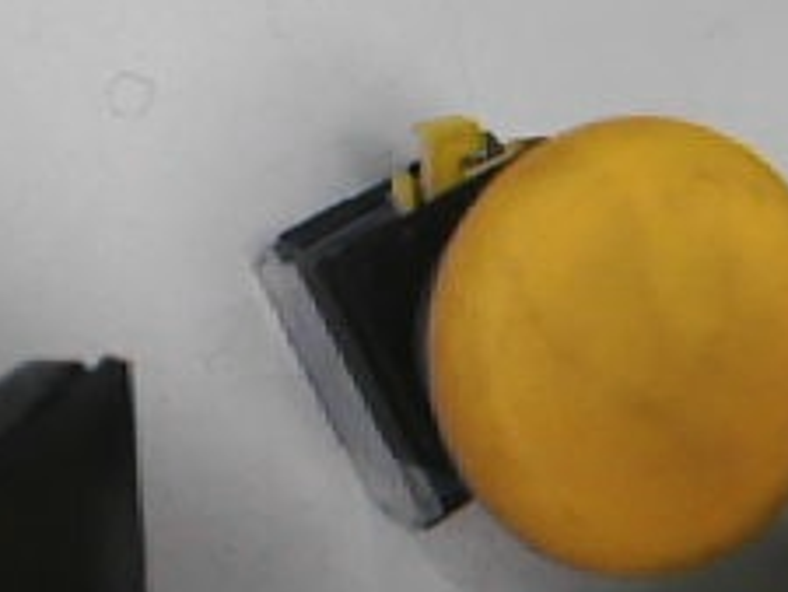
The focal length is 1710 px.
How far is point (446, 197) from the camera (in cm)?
17.9
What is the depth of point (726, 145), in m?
0.15
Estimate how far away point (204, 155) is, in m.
0.21
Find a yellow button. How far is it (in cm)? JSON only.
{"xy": [635, 310], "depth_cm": 14.5}
